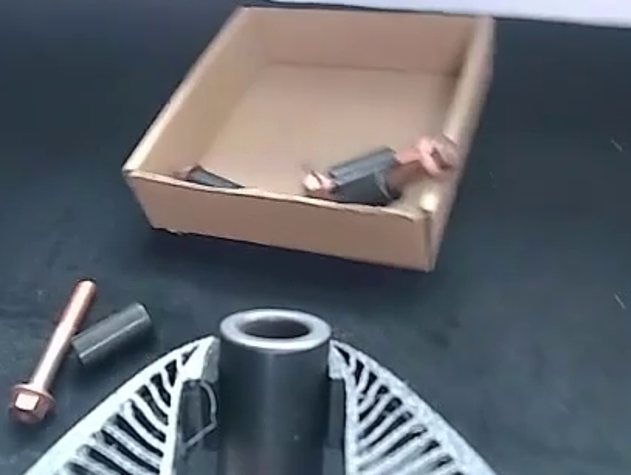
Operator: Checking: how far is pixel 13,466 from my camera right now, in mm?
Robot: Close to 280 mm.
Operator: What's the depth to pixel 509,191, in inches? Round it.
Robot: Estimated at 14 in.
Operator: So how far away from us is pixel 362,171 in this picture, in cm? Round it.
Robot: I'd estimate 34 cm.
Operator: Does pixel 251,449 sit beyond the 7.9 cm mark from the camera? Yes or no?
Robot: yes
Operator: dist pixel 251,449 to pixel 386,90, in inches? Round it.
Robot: About 13 in.
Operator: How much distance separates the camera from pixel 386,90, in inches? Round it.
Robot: I'd estimate 16 in.
